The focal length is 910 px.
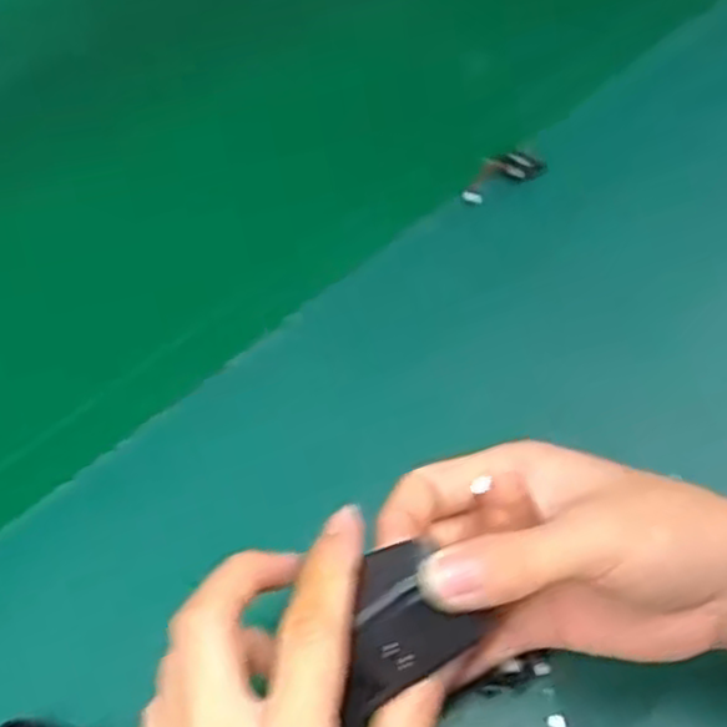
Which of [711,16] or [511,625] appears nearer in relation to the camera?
[511,625]

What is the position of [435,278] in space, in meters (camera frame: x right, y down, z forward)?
(0.063, -0.073, 0.781)

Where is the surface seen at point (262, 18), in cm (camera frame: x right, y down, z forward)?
(-8.4, -29.0, 77.8)

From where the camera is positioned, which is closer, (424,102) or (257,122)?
(424,102)

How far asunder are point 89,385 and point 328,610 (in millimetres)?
649

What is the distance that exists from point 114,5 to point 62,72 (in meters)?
0.075

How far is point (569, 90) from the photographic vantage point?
0.653 metres

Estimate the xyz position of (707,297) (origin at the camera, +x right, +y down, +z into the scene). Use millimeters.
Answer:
(278, -53, 711)

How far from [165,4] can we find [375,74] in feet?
0.647

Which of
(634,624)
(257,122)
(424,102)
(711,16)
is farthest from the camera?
(257,122)

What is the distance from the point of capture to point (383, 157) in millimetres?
771

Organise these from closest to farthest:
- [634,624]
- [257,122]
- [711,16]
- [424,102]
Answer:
1. [634,624]
2. [711,16]
3. [424,102]
4. [257,122]

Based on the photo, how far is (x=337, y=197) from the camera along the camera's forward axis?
2.655ft

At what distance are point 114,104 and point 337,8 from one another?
0.227 m

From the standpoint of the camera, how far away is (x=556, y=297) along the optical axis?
2.469 ft

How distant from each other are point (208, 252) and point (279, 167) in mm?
106

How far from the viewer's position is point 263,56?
79.1 centimetres

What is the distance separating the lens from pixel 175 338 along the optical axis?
878 mm

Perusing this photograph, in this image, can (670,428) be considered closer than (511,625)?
No

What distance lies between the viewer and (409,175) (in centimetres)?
76.0

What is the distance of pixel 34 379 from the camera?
2.878ft

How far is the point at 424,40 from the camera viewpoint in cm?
70.9

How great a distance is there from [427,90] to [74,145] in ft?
1.097
